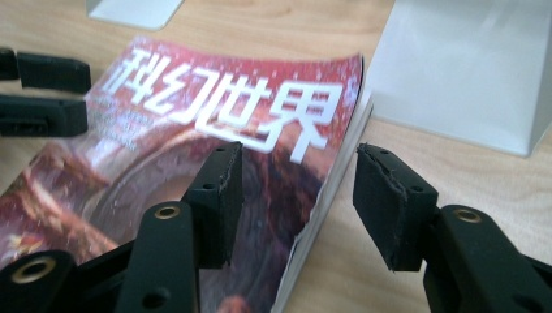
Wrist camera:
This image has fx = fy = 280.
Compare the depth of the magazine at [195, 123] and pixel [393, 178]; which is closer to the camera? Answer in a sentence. Comparing the magazine at [195, 123] with pixel [393, 178], the nearer to the camera is pixel [393, 178].
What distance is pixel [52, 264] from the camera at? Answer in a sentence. The picture puts pixel [52, 264] at a depth of 5.6 cm.
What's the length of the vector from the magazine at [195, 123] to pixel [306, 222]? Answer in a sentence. The real-world distance between the magazine at [195, 123] and pixel [306, 222] is approximately 9.8 cm.
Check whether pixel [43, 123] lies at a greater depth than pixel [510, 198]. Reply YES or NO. YES
